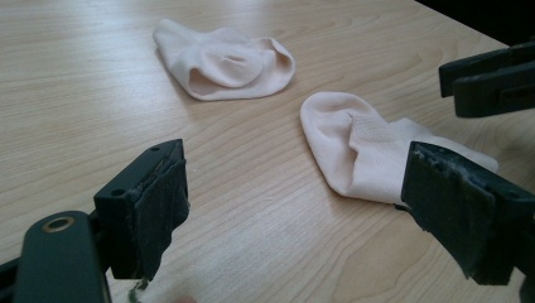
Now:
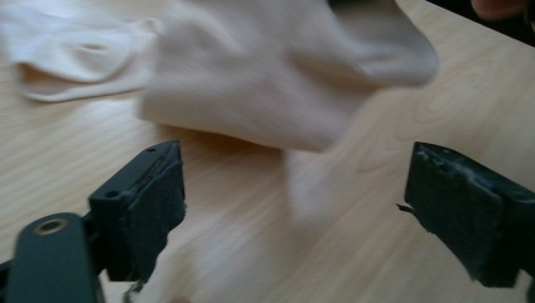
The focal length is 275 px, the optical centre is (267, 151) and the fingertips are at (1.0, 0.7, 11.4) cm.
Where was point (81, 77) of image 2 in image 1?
[226, 83]
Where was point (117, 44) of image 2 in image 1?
[252, 58]
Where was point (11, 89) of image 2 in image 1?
[172, 87]
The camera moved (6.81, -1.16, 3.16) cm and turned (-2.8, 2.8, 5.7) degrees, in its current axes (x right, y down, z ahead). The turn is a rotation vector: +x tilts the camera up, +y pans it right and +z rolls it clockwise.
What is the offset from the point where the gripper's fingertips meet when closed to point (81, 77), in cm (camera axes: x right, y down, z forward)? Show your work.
Match in image 1: (226, 83)
Lens distortion: small
Corrected for the turn = (226, 83) rotated by (2.8, -2.8, -5.7) degrees = (204, 73)
Shift in x = 204 - 81 = 123 px
Pixels from centre = 204 - 267 = -63 px
Depth = (focal length * move right - pixels from centre * move ahead) / shift = (275 * 6.81 - (-63) * 3.16) / 123 = (1872.75 - (-199.08)) / 123 = 2071.83 / 123 = 16.8 cm
Right of the camera ≈ -11.5 cm
Down from the camera ≈ -4.6 cm
Offset = (right, down, depth) - fingertips = (-11.5, -4.6, 16.8) - (1.0, 0.7, 11.4) = (-12.5, -5.3, 5.4) cm
Between the fingers? no
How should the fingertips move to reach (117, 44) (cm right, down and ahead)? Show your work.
Match in image 1: (252, 58)
Lens distortion: small
Corrected for the turn = (252, 58) rotated by (2.8, -2.8, -5.7) degrees = (228, 45)
Shift in x = 228 - 117 = 111 px
Pixels from centre = 228 - 267 = -39 px
Depth = (focal length * move right - pixels from centre * move ahead) / shift = (275 * 6.81 - (-39) * 3.16) / 111 = (1872.75 - (-123.24)) / 111 = 1995.99 / 111 = 18.0 cm
Right of the camera = (x - centre x) * depth / focal length = (117 - 267) * 18.0 / 275 = -9.8 cm
Down from the camera = (y - centre y) * depth / focal length = (44 - 151) * 18.0 / 275 = -7.0 cm
Offset = (right, down, depth) - fingertips = (-9.8, -7.0, 18.0) - (1.0, 0.7, 11.4) = (-10.8, -7.7, 6.6) cm
Between the fingers? no
